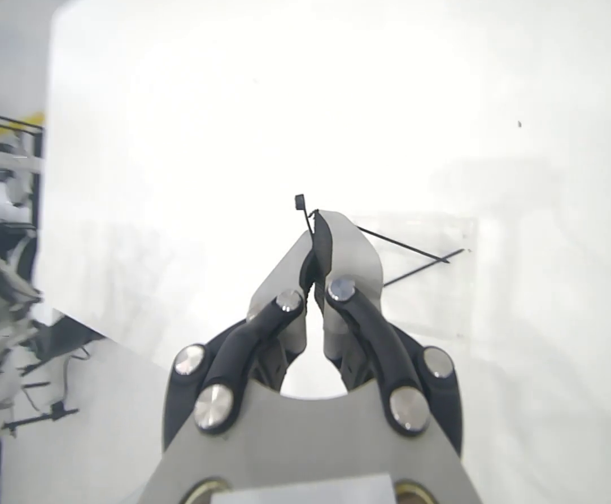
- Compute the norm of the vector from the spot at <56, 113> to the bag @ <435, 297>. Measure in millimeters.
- Estimated: 741 millimeters.
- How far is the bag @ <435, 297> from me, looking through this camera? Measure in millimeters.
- 191 millimeters, roughly.
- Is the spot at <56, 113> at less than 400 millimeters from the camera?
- no
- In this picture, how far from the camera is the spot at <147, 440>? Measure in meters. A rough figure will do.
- The camera is 1.80 meters from the spot at <147, 440>.
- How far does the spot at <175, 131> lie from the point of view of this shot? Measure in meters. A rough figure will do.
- Approximately 0.33 meters.
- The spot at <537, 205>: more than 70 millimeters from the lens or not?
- yes
